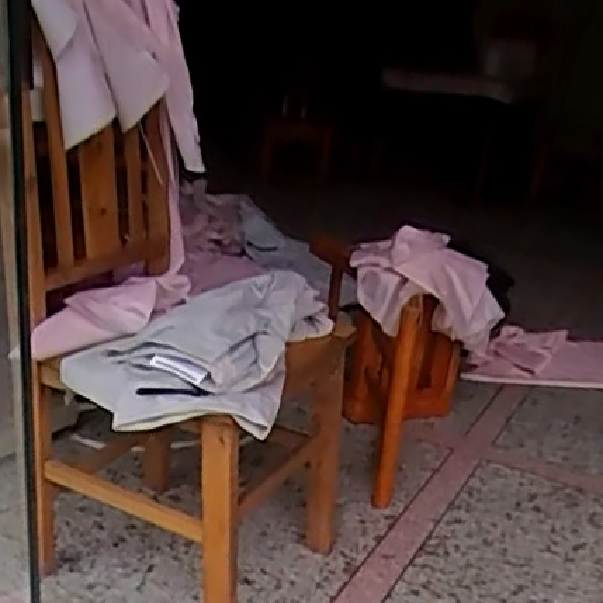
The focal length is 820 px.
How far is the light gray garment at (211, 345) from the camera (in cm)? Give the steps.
Endpoints: (111, 425), (332, 321)
True size ≈ 34.8 cm
Size in pixels = √((332 − 111)² + (425 − 321)²) = 244 px
Distance from the camera = focal length × true size / size in pixels = 820 × 34.8 / 244 = 117.0 cm
